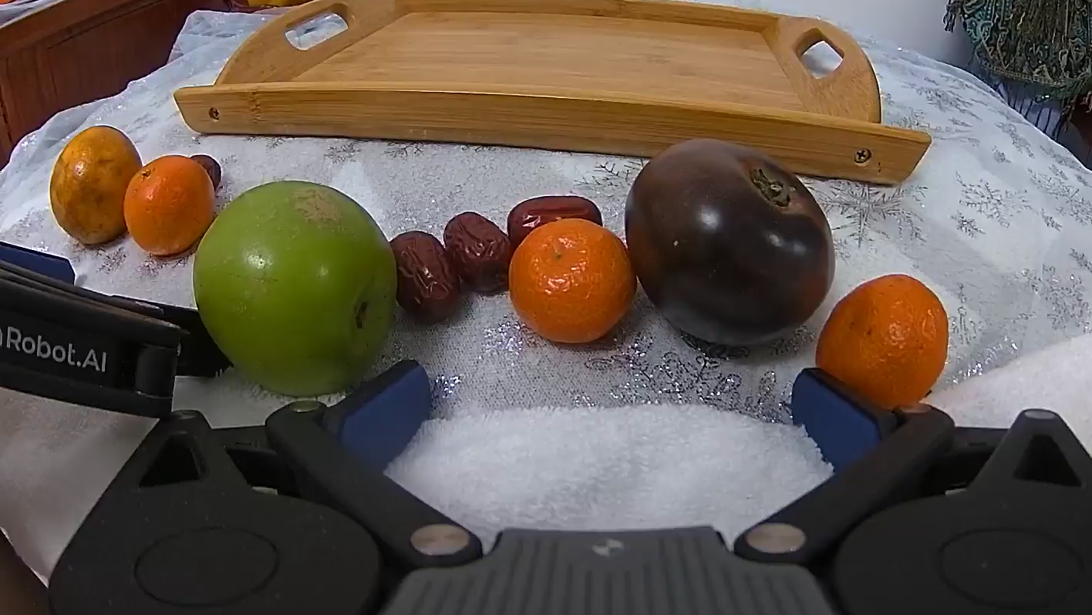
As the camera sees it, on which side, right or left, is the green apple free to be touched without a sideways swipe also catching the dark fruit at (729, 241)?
left
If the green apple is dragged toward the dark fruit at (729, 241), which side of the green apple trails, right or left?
left
